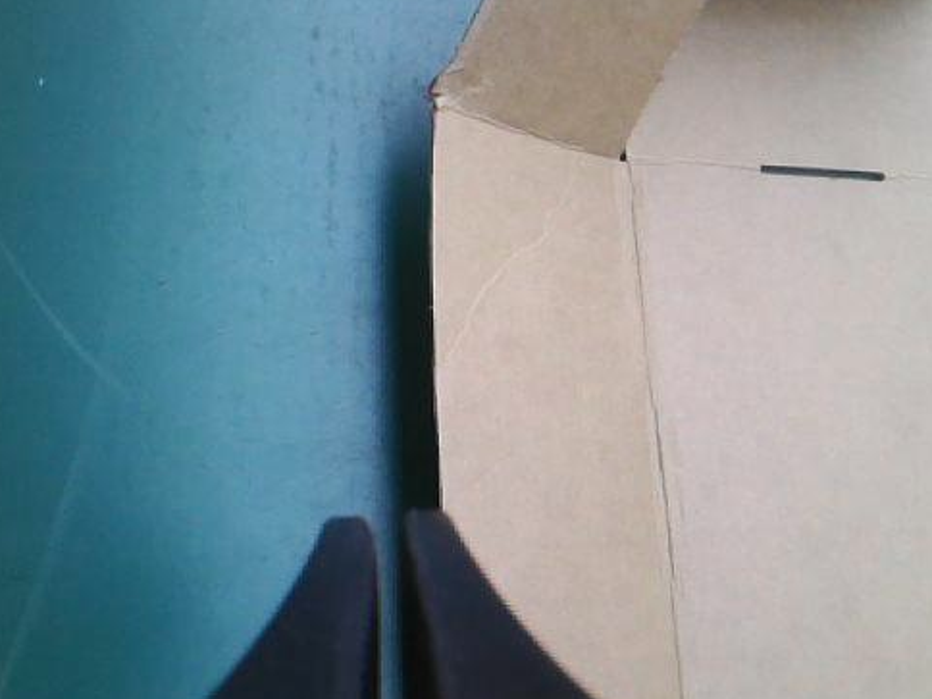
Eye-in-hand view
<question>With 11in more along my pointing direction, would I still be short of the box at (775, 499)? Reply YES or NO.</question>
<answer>NO.</answer>
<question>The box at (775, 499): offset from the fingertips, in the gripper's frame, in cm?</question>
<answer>Right by 14.7cm; down by 11.1cm; forward by 20.8cm.</answer>
